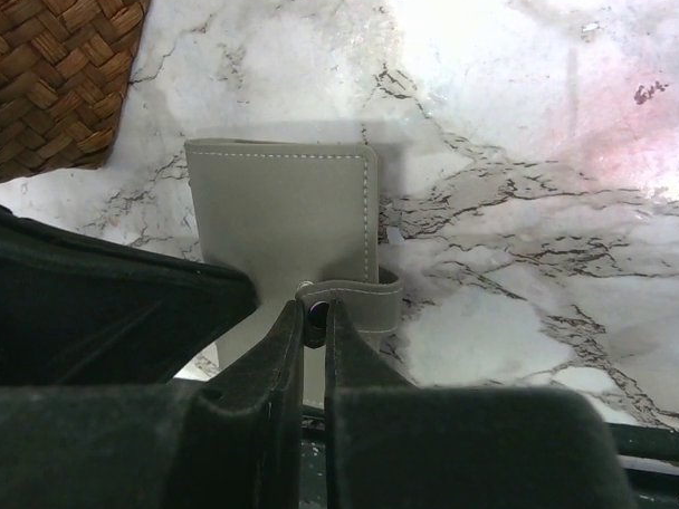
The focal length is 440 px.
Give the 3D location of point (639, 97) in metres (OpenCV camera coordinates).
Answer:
(0.079, -0.041, 0.114)

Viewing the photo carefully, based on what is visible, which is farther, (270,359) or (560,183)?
(560,183)

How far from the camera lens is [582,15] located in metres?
0.113

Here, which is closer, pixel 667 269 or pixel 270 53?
pixel 667 269

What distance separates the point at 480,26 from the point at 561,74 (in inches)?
1.03

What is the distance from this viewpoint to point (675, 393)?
5.41 inches

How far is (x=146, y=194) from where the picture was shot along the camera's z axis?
0.654 ft

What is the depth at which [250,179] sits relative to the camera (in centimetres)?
15.2

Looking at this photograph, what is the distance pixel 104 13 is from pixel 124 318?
0.105 m

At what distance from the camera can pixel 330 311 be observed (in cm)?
13.4

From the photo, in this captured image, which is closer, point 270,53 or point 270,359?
point 270,359

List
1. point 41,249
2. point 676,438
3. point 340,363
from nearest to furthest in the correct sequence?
point 340,363 → point 41,249 → point 676,438

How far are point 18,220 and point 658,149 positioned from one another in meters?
0.182

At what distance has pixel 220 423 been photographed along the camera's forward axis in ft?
0.132

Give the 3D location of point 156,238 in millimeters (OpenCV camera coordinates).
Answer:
(-87, -8, 207)

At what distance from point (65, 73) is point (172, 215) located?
68 millimetres

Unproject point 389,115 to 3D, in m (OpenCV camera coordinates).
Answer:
(0.016, -0.045, 0.143)

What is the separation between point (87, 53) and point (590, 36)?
0.532 ft

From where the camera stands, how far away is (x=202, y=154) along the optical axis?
157 millimetres

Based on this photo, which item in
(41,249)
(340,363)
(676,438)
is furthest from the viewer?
(676,438)

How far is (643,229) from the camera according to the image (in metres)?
0.125

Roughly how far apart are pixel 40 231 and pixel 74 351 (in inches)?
1.47

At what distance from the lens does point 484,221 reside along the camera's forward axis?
14.2cm
